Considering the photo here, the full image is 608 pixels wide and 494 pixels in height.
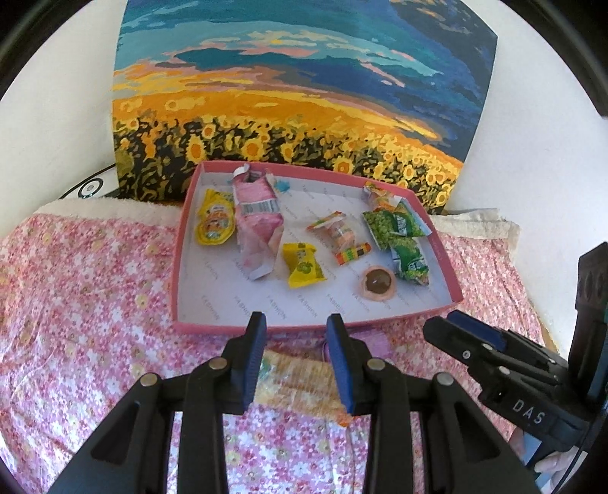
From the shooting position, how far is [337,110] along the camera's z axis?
8.43 inches

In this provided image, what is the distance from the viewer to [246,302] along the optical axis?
18.0 centimetres

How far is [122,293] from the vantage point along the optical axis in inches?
6.09

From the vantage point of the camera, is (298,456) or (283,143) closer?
(298,456)

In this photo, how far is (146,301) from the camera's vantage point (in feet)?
0.522

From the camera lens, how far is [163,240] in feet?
0.613

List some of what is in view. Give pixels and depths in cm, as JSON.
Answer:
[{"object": "wafer packet", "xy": [296, 380], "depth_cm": 13.5}, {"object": "pink tray", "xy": [315, 329], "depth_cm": 15.8}]

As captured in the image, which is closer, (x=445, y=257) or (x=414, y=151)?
(x=445, y=257)

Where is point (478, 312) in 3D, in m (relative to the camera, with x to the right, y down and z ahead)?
(0.253, 0.074, 0.240)

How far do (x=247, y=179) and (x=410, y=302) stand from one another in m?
0.199

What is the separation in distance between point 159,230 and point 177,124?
4.44 inches

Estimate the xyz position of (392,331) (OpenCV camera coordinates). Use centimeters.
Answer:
(9.4, 6.9, 20.1)

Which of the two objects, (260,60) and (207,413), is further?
(260,60)

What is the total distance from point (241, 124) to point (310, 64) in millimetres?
97

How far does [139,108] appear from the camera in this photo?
0.163 m

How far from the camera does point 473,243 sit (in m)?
0.310

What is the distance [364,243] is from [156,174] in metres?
0.243

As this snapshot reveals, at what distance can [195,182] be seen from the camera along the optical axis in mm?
205
